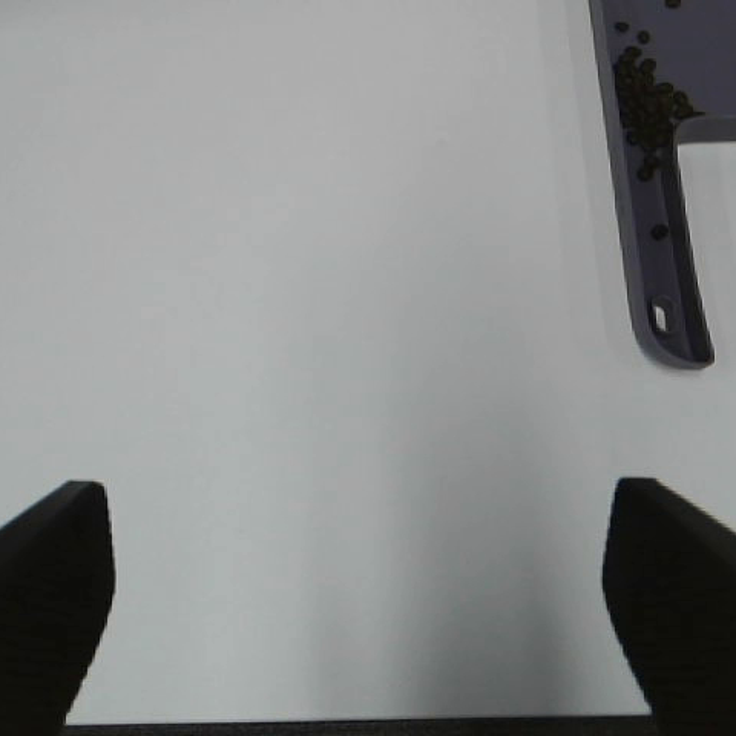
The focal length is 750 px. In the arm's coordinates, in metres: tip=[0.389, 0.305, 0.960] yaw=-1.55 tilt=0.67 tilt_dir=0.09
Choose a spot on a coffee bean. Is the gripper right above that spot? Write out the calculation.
Coffee bean: at (650, 100)
Where the gripper would land: (373, 562)
Error right in the picture ≈ 0.159 m
Error up in the picture ≈ 0.259 m
Picture right, in the arm's axes = (cos(yaw), sin(yaw)) = (cos(-1.55), sin(-1.55)) = (0.021, -1.000)
Picture up, in the arm's axes = (-sin(yaw), cos(yaw)) = (1.000, 0.021)
Move = error right × picture right + error up × picture up = 0.159 × (0.021, -1.000) + 0.259 × (1.000, 0.021) = (0.262, -0.154) m
Goal = tip + move = (0.389, 0.305) + (0.262, -0.154) = (0.651, 0.151) m
Length of the move = √(0.262² + (-0.154)²) = 0.304 m
Lined up (within 0.02 m)? 0.304 ≥ 0.02, so no
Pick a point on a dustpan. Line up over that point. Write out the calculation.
Dustpan: at (670, 167)
Where the gripper would land: (373, 562)
Error right in the picture ≈ 0.161 m
Error up in the picture ≈ 0.208 m
Picture right, in the arm's axes = (cos(yaw), sin(yaw)) = (cos(-1.55), sin(-1.55)) = (0.021, -1.000)
Picture up, in the arm's axes = (-sin(yaw), cos(yaw)) = (1.000, 0.021)
Move = error right × picture right + error up × picture up = 0.161 × (0.021, -1.000) + 0.208 × (1.000, 0.021) = (0.211, -0.157) m
Goal = tip + move = (0.389, 0.305) + (0.211, -0.157) = (0.600, 0.148) m
Length of the move = √(0.211² + (-0.157)²) = 0.263 m
Lined up to begin with (within 0.02 m)? 0.263 ≥ 0.02, so no
